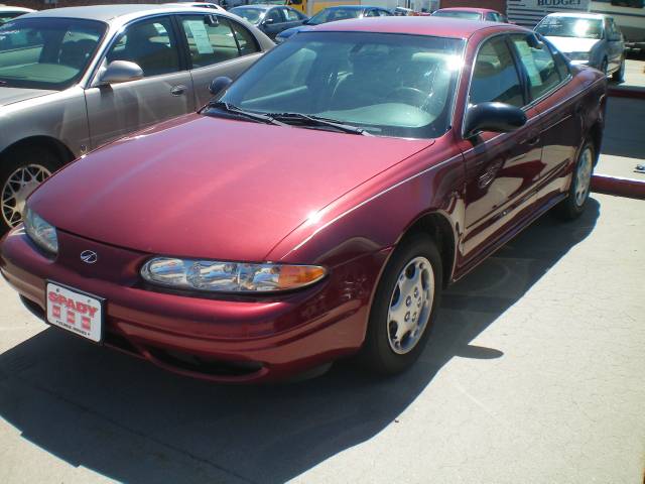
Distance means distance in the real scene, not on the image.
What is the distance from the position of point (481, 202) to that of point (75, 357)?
2.15 metres

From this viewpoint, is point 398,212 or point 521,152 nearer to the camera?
point 398,212

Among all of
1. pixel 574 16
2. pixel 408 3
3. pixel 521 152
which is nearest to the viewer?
pixel 521 152

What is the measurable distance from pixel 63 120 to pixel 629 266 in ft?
12.8

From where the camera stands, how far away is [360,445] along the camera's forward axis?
2752mm

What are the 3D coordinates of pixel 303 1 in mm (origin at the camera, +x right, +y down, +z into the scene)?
(-596, -7685, 22609)

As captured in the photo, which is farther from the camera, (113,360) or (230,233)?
(113,360)

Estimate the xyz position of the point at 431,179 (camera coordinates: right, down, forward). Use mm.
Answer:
(493, -280, 3189)

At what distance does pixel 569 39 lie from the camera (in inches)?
530

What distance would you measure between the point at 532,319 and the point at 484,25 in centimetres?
177

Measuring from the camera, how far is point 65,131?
4.82 m

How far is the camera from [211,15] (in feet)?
20.6

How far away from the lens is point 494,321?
12.6ft

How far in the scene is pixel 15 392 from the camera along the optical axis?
3057 millimetres

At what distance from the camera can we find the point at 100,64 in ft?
16.9

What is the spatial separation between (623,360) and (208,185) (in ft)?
7.10

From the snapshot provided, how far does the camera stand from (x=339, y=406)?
119 inches

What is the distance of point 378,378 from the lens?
3184mm

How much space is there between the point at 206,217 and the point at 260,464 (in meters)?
0.96

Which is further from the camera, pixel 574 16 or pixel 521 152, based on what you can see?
pixel 574 16

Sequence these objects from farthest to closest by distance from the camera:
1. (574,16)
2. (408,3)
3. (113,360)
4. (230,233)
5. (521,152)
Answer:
(408,3), (574,16), (521,152), (113,360), (230,233)

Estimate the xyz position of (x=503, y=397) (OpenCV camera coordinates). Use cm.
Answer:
(79, 68, 310)

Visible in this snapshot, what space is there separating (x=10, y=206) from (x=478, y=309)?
3.02 m
